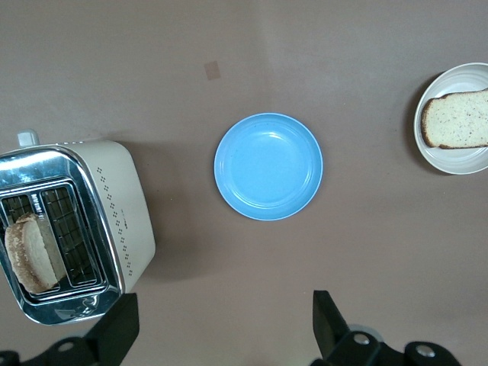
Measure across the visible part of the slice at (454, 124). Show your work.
Actual span ≈ 10.0 cm
Edges: (454, 93), (454, 148)
Apparent span = 148 − 93 = 55 px
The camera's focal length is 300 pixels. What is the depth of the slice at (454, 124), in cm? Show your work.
Depth = focal length × actual span ÷ apparent span = 300 × 10.0 ÷ 55 = 54.5 cm
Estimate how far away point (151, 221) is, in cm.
57.8
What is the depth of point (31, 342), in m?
0.622
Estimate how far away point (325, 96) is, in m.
0.542
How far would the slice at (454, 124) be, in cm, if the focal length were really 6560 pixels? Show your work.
Depth = focal length × actual span ÷ apparent span = 6560 × 10.0 ÷ 55 = 1192.7 cm
